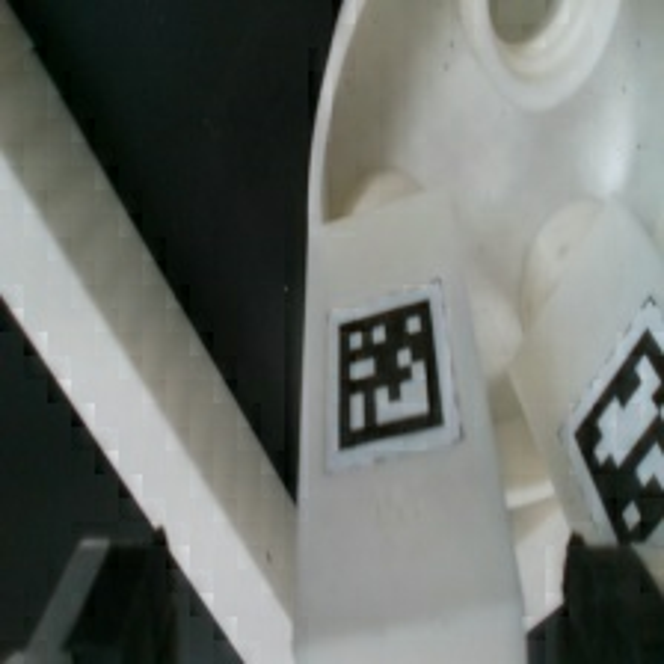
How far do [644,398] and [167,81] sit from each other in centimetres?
13.2

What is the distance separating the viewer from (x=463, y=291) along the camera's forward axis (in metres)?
0.10

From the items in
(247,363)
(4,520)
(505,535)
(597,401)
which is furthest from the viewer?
(4,520)

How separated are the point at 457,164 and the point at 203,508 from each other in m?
0.10

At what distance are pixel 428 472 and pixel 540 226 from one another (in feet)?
0.26

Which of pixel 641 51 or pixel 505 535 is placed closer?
pixel 505 535

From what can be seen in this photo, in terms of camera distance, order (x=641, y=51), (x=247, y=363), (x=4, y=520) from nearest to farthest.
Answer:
1. (x=641, y=51)
2. (x=247, y=363)
3. (x=4, y=520)

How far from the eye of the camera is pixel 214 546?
0.15 meters

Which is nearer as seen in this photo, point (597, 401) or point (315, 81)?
point (597, 401)

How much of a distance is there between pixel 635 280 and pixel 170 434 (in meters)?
0.12

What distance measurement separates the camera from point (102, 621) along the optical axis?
68mm

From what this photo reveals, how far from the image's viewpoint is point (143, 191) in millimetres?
149

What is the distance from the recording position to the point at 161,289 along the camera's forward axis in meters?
0.15

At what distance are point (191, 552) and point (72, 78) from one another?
0.291 feet

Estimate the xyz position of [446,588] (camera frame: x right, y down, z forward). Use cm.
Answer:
(1.7, 2.2, 7.2)

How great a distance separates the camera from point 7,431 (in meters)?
0.18

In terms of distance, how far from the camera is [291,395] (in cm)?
16.6

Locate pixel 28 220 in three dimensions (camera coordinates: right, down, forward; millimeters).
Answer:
(-79, -15, 120)

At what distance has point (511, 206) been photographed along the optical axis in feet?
0.45

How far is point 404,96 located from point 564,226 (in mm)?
51

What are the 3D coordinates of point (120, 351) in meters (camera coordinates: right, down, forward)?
(-0.060, 0.004, 0.130)

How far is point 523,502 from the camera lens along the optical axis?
0.14 meters

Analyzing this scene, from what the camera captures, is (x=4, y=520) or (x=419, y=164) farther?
(x=4, y=520)
